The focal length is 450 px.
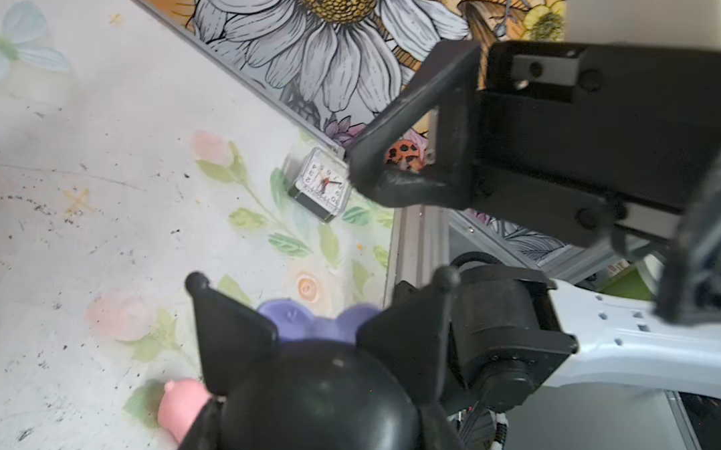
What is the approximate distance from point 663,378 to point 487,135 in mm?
309

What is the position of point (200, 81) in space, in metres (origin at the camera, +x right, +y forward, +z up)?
(-0.181, 0.477, 0.151)

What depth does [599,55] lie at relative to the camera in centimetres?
15.5

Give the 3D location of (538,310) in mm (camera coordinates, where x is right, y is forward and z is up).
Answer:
(133, 366, -58)

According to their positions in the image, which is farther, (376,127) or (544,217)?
(544,217)

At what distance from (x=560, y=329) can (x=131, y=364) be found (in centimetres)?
30.3

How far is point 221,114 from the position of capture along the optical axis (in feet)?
1.541

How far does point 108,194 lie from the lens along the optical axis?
0.339m

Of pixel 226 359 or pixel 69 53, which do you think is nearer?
pixel 226 359

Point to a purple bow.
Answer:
(289, 320)

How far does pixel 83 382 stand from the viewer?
271mm

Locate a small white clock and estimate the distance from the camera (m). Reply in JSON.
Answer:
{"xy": [322, 184], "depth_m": 0.480}

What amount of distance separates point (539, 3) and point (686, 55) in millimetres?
436

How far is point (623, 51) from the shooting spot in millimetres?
149

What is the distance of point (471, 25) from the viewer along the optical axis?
53.5cm

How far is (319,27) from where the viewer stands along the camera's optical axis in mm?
561

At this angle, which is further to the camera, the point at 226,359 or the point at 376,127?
the point at 376,127

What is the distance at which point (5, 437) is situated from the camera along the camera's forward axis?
23.5cm

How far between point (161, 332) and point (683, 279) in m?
0.305
